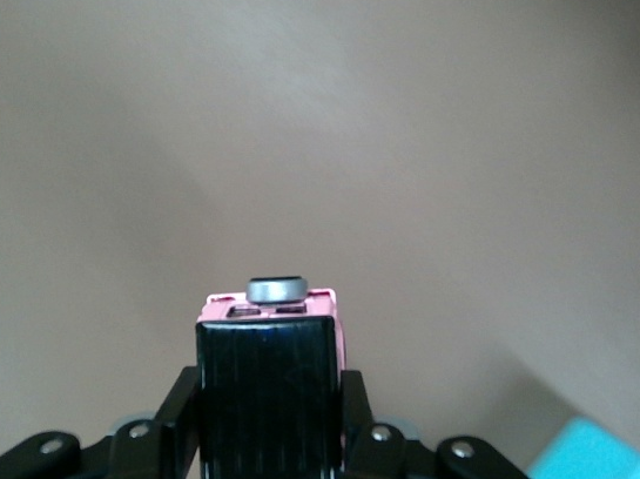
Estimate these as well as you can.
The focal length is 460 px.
Question: Tell me the distance from the viewpoint to the surface at (216, 268). I need it in centimeters. A rough figure will do.
Answer: About 40 cm.

Question: If I'm looking through this camera, how far away is the jeep seen at (269, 385), in centimeters? A rough figure will do.
Answer: I'd say 14 cm.

Question: The surface at (565, 419) is it farther from camera than the bin seen at (606, 467)? Yes or no?
Answer: Yes.

